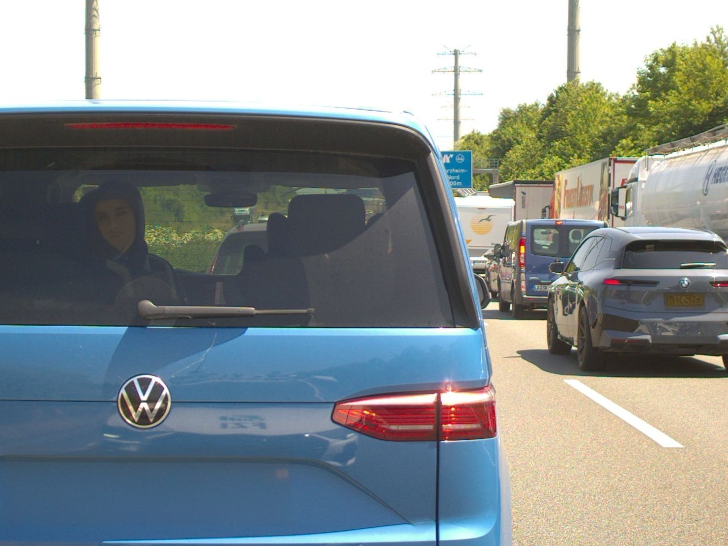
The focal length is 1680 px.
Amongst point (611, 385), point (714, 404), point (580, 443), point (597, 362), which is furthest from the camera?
point (597, 362)

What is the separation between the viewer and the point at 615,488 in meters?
10.3

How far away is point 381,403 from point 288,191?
0.57 meters

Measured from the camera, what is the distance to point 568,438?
13083mm

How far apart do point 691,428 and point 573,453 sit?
218 centimetres

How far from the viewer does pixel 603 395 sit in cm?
1652

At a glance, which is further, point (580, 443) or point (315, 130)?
point (580, 443)

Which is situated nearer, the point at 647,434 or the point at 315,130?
the point at 315,130

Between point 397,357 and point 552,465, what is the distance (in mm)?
7473

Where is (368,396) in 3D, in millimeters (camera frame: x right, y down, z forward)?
(11, 298, 4091)

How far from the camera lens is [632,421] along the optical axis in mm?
14057

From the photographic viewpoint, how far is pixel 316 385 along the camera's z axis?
4128 millimetres

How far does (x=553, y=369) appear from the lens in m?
19.9

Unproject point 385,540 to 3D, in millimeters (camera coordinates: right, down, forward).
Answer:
(53, 653, 4132)

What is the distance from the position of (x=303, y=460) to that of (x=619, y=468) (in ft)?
24.6

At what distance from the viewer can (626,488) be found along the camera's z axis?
1031cm

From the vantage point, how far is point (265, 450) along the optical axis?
13.4 feet

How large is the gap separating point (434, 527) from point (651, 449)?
8.35m

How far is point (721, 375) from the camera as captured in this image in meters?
19.1

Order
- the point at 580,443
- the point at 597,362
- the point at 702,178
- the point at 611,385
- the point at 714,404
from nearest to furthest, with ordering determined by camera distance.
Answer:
the point at 580,443, the point at 714,404, the point at 611,385, the point at 597,362, the point at 702,178

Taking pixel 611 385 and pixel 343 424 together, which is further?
pixel 611 385

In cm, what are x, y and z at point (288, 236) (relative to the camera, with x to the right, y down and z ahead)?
(-19, -9, 419)

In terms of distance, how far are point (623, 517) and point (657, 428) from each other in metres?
4.58
